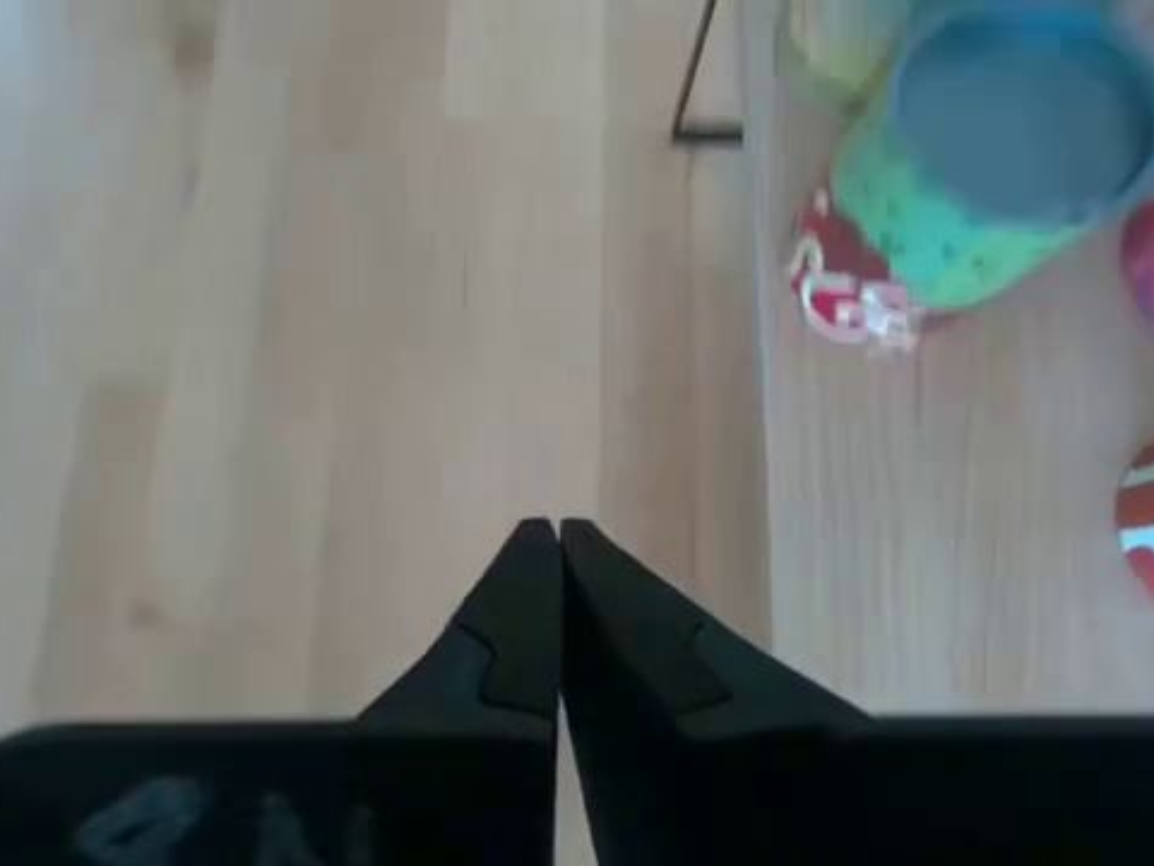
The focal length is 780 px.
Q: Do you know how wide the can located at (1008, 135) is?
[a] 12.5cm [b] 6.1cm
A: b
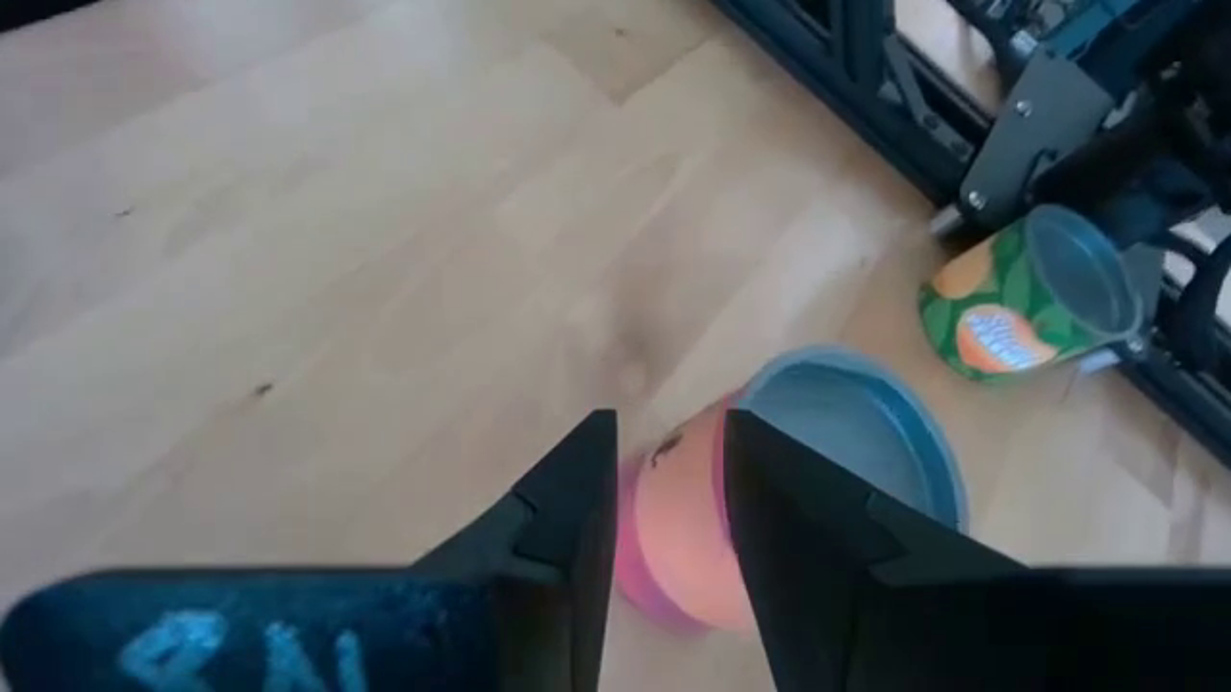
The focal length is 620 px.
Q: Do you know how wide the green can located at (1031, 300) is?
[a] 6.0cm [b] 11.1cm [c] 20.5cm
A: a
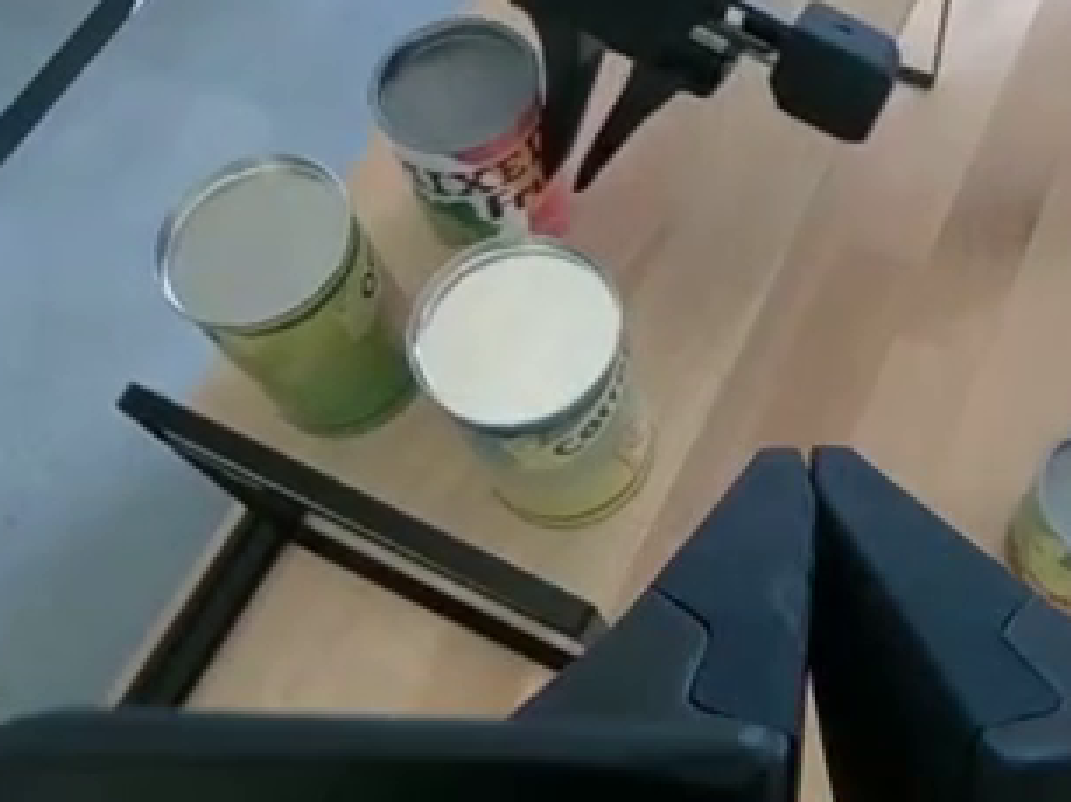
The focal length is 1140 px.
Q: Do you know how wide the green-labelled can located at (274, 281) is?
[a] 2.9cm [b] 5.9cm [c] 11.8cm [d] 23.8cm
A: b
